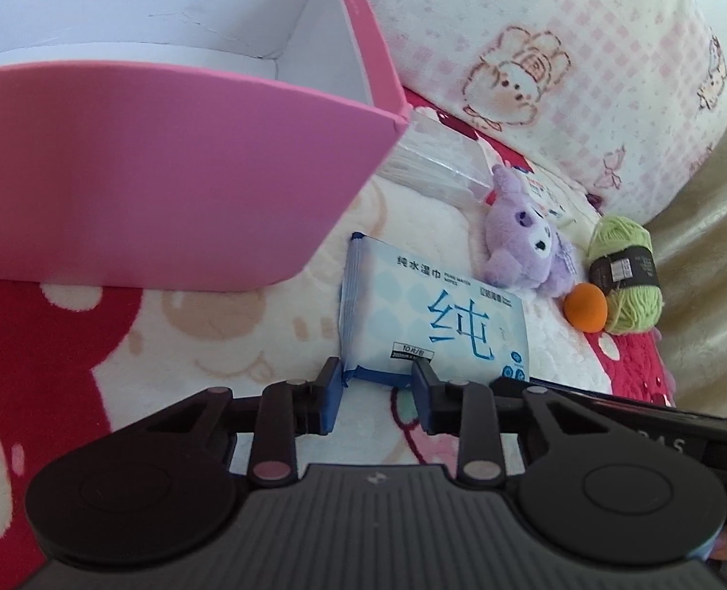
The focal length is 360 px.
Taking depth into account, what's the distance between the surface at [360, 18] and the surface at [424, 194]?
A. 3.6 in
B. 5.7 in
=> B
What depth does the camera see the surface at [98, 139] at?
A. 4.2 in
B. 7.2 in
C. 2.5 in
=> C
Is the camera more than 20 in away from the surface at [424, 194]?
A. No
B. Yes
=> A
